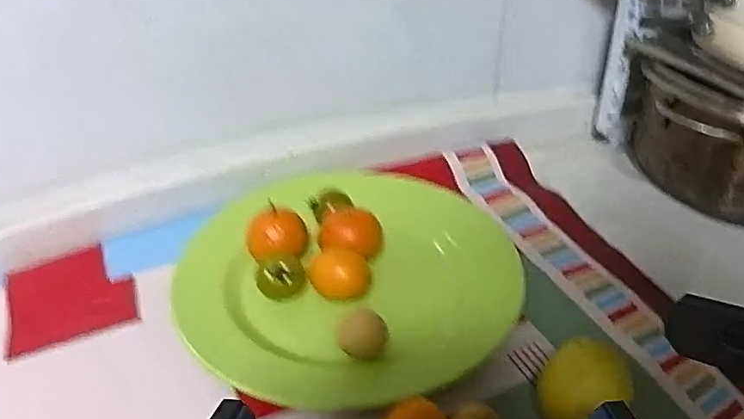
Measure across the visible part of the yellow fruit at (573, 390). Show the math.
Actual span ≈ 4.9 cm
Edge pixels: (541, 416), (619, 353)
Span in pixels = √((619 − 541)² + (416 − 353)²) = 100 px
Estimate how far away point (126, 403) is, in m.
0.255
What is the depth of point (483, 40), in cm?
43.4
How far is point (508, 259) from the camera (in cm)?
33.9
